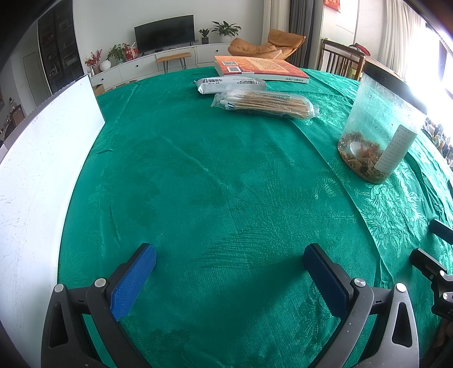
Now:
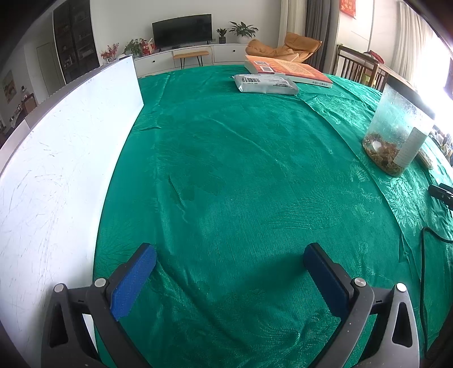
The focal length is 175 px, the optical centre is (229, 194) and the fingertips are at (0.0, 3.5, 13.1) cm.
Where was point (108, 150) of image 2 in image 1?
[64, 179]
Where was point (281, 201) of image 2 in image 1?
[216, 234]
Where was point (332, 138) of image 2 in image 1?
[298, 143]
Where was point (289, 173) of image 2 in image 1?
[232, 197]
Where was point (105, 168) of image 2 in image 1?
[61, 200]
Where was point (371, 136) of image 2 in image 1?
[349, 136]
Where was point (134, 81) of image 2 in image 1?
[92, 101]
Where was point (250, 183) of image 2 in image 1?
[183, 214]
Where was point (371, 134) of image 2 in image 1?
[349, 134]
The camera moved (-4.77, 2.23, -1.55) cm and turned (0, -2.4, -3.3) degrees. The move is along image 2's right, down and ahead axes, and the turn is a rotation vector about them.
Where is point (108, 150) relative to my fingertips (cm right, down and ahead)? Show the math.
In image 1: (64, 179)
Lens distortion: too large to triangulate
Depth ≈ 14.7 cm
Right of the camera ≈ -12.6 cm
Down from the camera ≈ -4.6 cm
Offset = (right, down, depth) - fingertips = (-12.6, -4.6, 14.7) - (0.0, 3.5, 13.1) = (-12.6, -8.1, 1.6) cm
Would closing now pinch that exact spot? no
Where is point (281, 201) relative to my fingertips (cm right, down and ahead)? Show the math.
In image 1: (216, 234)
Lens distortion: small
Corrected for the turn = (216, 234) rotated by (0, 2.4, 3.3) degrees = (221, 233)
Disparity in x = 221 - 281 = -60 px
Pixels from centre = 221 - 229 = -8 px
Depth = (focal length · move right - pixels from centre · move ahead) / disparity = (175 · (-4.77) - (-8) · (-1.55)) / (-60) = (-834.75 - 12.4) / (-60) = -847.15 / (-60) = 14.1 cm
Right of the camera ≈ 4.4 cm
Down from the camera ≈ 0.6 cm
Offset = (right, down, depth) - fingertips = (4.4, 0.6, 14.1) - (0.0, 3.5, 13.1) = (4.4, -2.9, 1.0) cm
Would closing now pinch that exact spot? no
